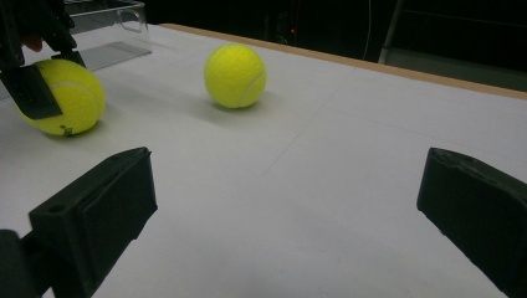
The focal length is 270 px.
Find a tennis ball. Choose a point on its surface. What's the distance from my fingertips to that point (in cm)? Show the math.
Where the fingertips would meet: pixel (284, 164), depth: about 11.2 cm
Tennis ball: pixel (235, 66), depth: about 25.7 cm
Ahead = object depth - fingertip depth = 25.7 - 11.2 = 14.5 cm
Right of the fingertips: about -3.5 cm
Down from the fingertips: about -8.5 cm
Straight-line distance = sqrt(ahead^2 + right^2 + down^2) = sqrt(14.5^2 + (-3.5)^2 + (-8.5)^2) = 17.2 cm
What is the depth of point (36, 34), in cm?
24.0
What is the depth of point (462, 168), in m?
0.077
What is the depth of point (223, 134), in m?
0.257
